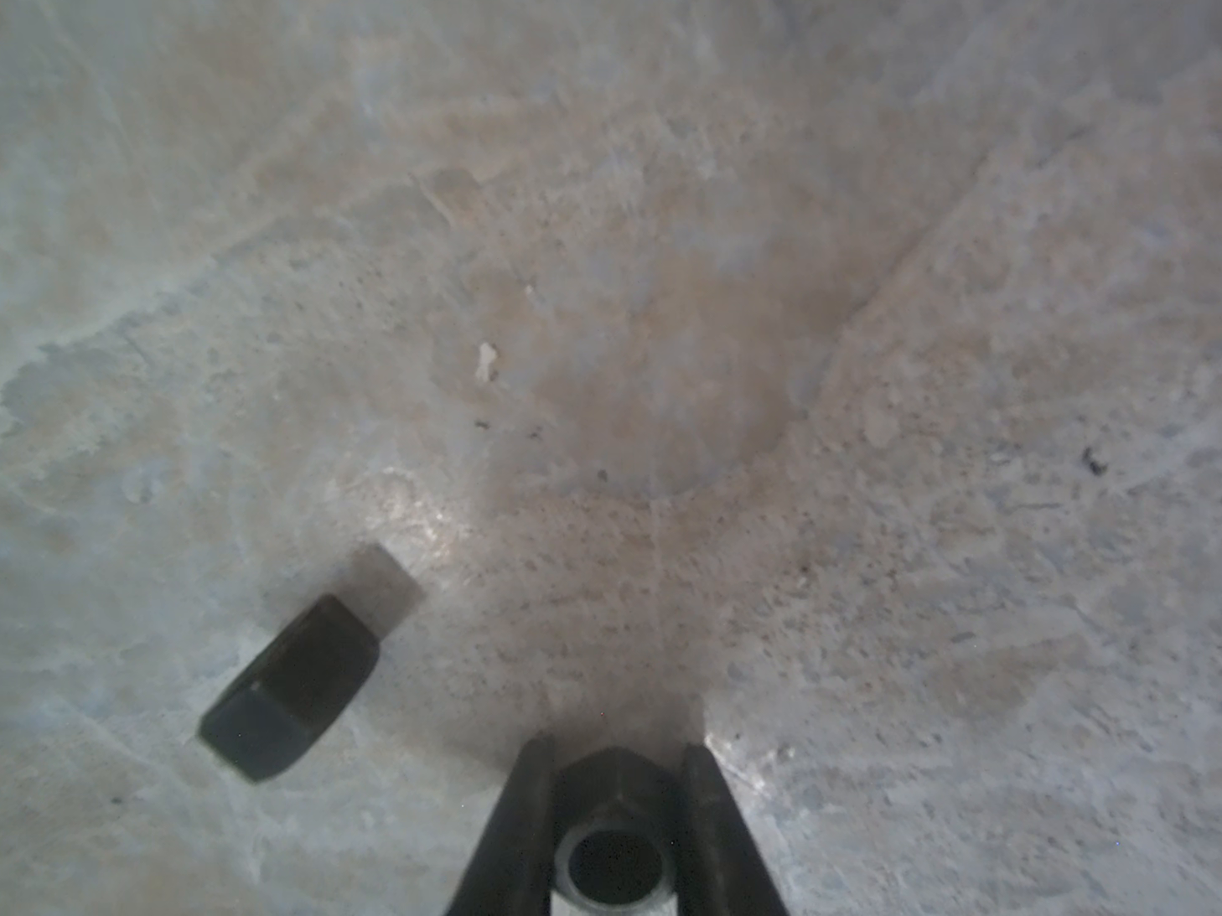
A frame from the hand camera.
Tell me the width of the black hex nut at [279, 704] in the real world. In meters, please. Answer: about 0.012 m
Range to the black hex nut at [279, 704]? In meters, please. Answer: about 0.071 m
